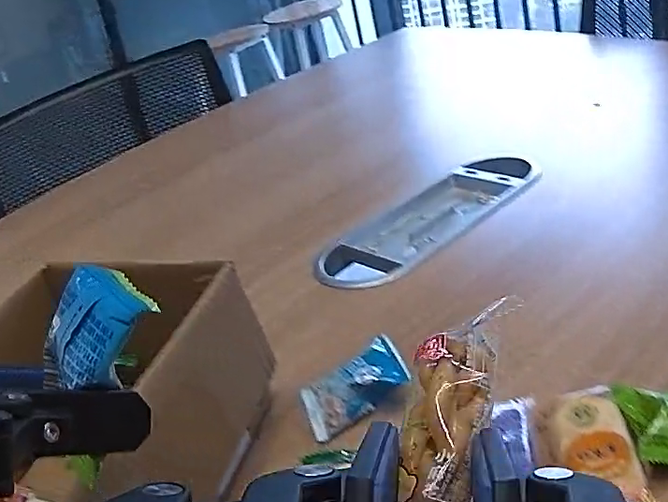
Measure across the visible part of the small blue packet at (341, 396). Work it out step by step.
Physical span ≈ 6.8 cm
Edges: (307, 420), (401, 357)
Span in pixels = √((401 − 307)² + (420 − 357)²) = 113 px
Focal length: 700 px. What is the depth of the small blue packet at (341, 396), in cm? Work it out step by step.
Distance = focal length × physical span / span in pixels = 700 × 6.8 / 113 = 42.1 cm
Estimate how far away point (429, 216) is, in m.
0.61
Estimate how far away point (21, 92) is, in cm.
188.6
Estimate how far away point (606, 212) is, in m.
0.57
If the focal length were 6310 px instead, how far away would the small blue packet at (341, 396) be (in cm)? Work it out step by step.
Distance = focal length × physical span / span in pixels = 6310 × 6.8 / 113 = 379.7 cm
